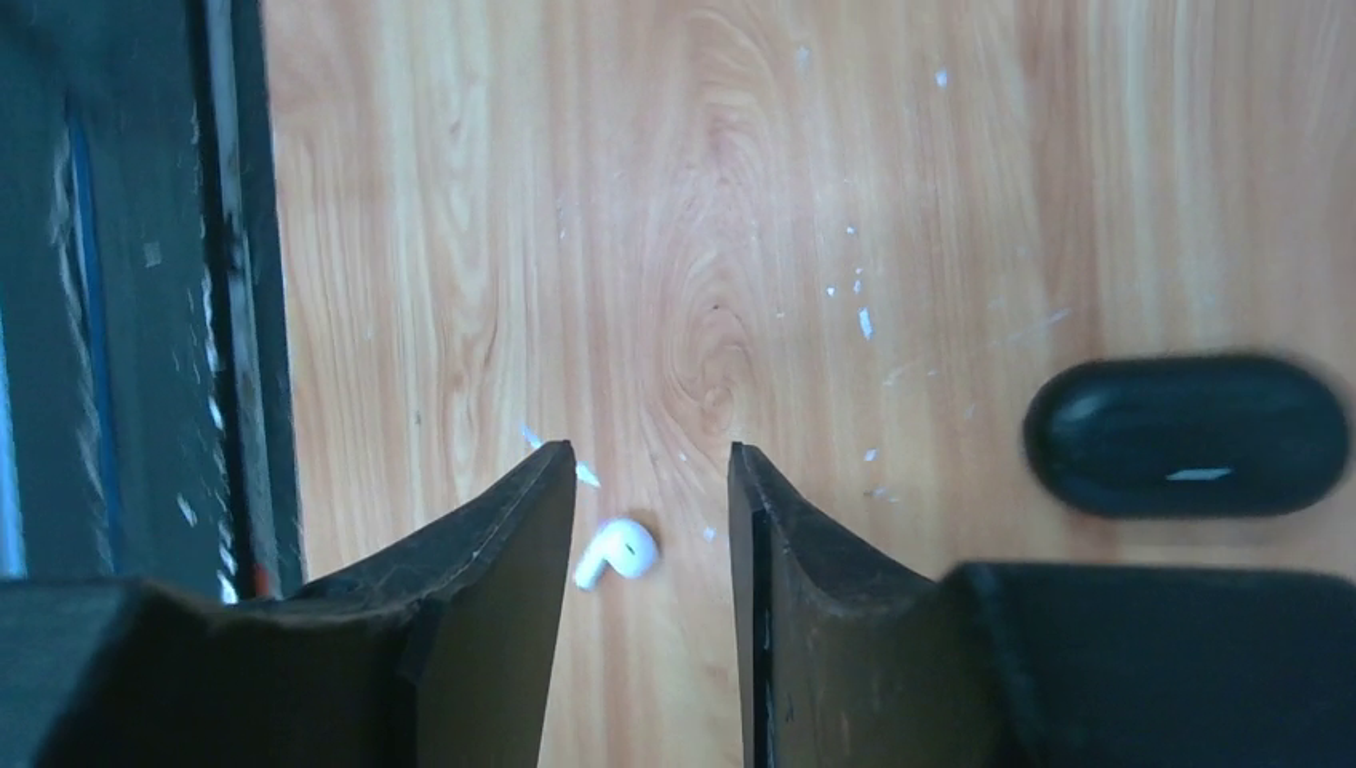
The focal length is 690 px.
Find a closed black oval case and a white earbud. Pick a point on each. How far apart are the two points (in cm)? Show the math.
Closed black oval case: pixel (1187, 437), depth ≈ 15.6 cm
White earbud: pixel (616, 552), depth ≈ 21.4 cm
Difference across the image ≈ 14.1 cm
Depth difference = 21.4 - 15.6 = 5.8 cm
Total distance = √(difference across the image² + depth difference²) = √(14.1² + 5.8²) = 15.2 cm
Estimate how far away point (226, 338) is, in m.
0.27
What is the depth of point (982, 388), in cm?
19.0
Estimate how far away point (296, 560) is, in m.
0.27
